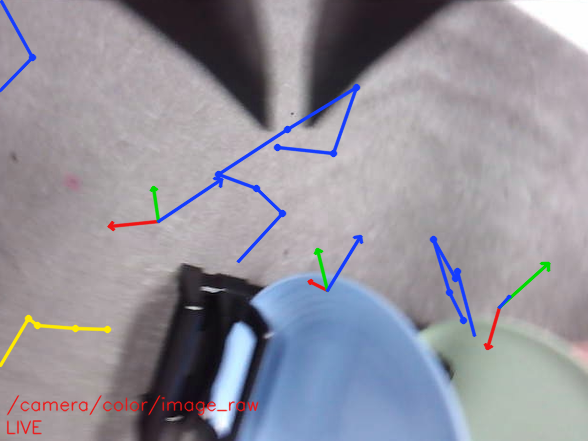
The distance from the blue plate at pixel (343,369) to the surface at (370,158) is 16.2 cm.
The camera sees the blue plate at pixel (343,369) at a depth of 27.9 cm.
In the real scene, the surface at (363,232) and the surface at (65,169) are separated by 22.4 cm, point to point.
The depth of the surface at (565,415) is 30.0 cm.
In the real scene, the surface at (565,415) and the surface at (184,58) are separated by 35.8 cm, point to point.
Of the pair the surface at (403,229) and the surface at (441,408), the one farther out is the surface at (403,229).
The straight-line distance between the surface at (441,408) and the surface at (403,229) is 17.9 cm.
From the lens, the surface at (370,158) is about 34.3 cm away.
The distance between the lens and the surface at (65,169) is 28.4 cm.
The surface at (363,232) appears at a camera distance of 35.4 cm.
